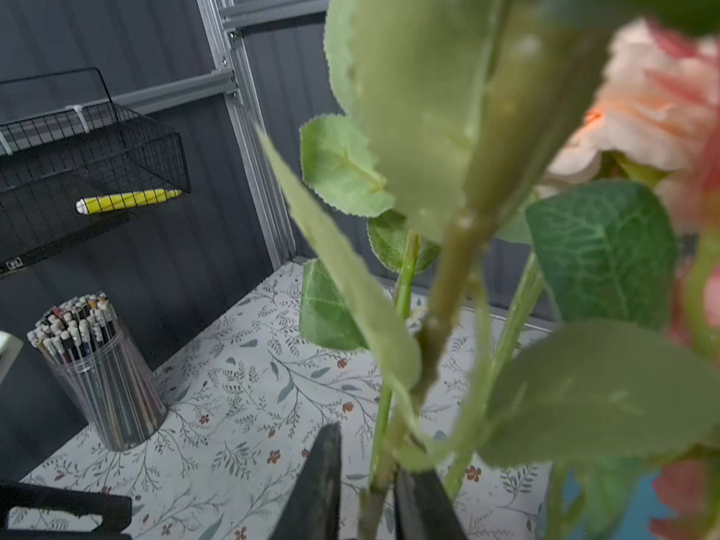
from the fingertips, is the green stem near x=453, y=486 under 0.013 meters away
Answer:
No.
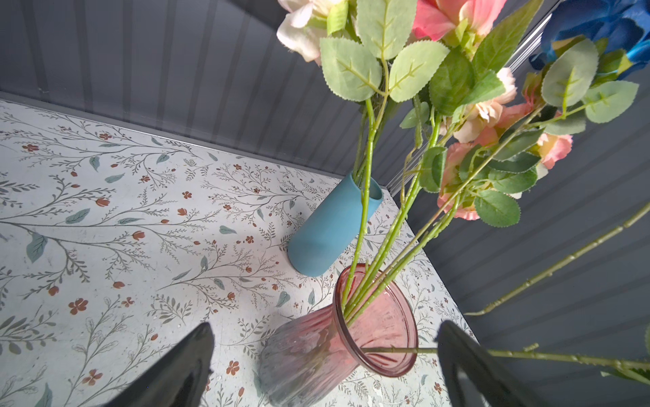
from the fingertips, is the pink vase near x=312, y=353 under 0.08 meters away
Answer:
No.
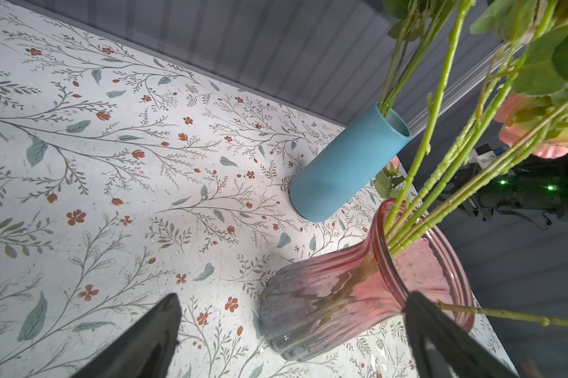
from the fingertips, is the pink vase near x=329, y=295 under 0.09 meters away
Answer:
No.
